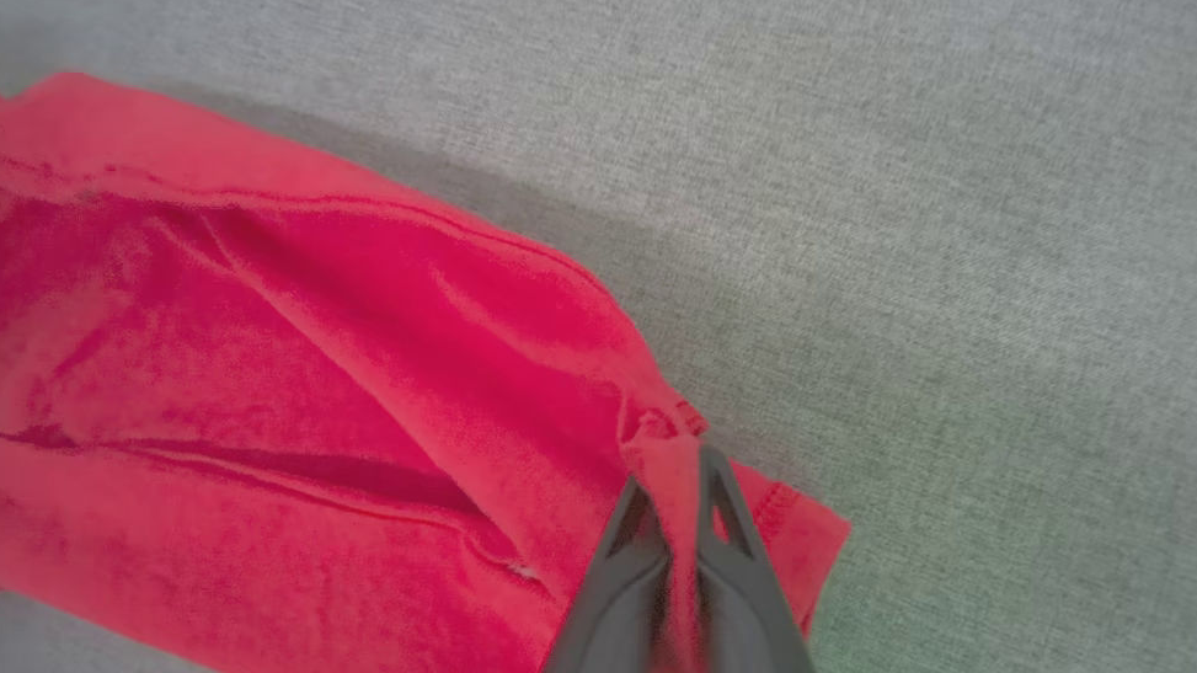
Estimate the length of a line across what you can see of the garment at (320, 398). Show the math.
Physical size: about 13.3 cm
Edges: (208, 665), (408, 190)
Size in the image = sqrt((408 - 208)^2 + (665 - 190)^2) = 515 px
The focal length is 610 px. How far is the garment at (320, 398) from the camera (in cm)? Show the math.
Distance = focal length * physical size / size in the image = 610 * 13.3 / 515 = 15.8 cm
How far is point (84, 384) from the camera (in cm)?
17.9
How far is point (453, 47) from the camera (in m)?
0.196
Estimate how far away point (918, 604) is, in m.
0.146
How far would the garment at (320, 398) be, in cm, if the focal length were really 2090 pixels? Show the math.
Distance = focal length * physical size / size in the image = 2090 * 13.3 / 515 = 54.0 cm
